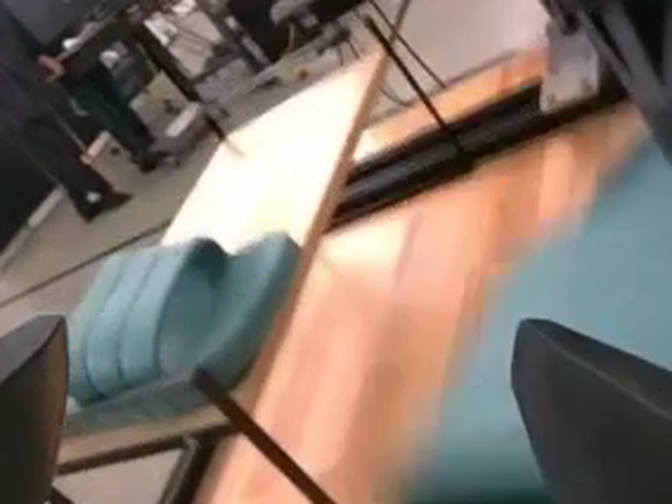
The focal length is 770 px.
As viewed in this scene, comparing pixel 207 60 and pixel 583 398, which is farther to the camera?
pixel 207 60

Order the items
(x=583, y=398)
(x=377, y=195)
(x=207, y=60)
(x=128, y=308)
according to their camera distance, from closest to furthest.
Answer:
(x=583, y=398)
(x=128, y=308)
(x=377, y=195)
(x=207, y=60)

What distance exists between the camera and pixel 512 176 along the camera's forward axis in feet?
2.248

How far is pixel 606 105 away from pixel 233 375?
438mm

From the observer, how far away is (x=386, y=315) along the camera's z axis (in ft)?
2.118

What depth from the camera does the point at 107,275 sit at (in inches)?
17.92

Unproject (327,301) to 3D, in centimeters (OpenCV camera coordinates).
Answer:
(-1.1, 4.5, 71.7)

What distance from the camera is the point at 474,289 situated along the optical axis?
0.602 metres

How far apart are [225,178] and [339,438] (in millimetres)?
247

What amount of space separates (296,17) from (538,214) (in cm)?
59.7

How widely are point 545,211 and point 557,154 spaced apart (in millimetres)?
72

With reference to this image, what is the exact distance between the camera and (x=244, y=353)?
1.275ft

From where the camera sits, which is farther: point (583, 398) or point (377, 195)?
point (377, 195)

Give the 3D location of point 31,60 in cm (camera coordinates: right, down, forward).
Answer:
(-177.6, -112.0, 423.2)

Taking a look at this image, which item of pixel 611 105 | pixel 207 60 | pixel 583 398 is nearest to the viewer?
pixel 583 398

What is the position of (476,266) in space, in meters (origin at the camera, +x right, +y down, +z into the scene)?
(0.106, 0.010, 0.621)

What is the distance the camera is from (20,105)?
4.338 m

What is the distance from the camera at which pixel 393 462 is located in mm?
517

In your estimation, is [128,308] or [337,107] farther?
[337,107]

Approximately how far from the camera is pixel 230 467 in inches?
24.30

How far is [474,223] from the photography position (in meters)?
0.668

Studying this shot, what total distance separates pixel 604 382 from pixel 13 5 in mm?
4645

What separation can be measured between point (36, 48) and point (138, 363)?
4360 mm
